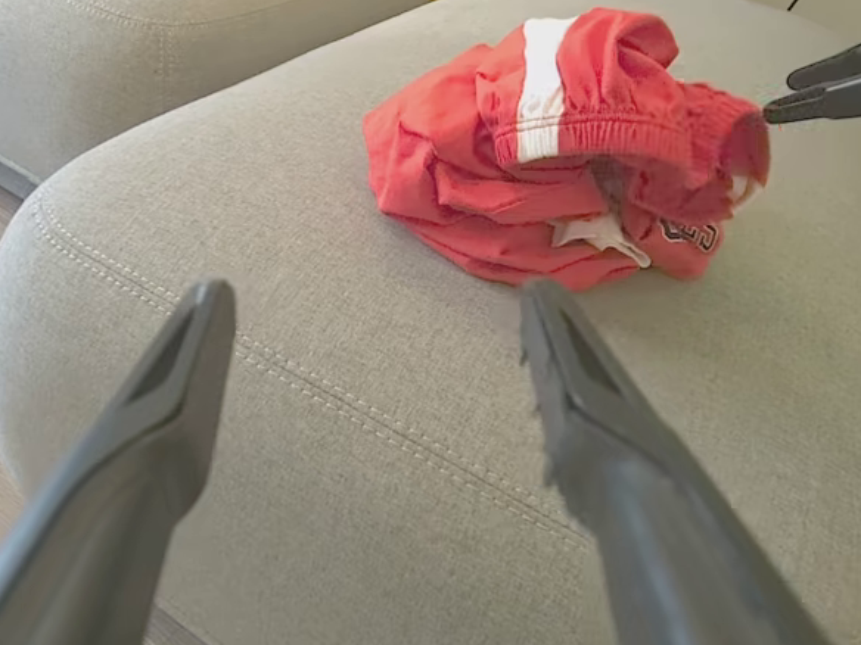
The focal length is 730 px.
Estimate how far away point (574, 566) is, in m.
0.300
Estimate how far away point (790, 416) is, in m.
0.345
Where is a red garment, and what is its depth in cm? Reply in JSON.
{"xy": [568, 94], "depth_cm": 31.5}
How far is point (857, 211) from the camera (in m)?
0.536
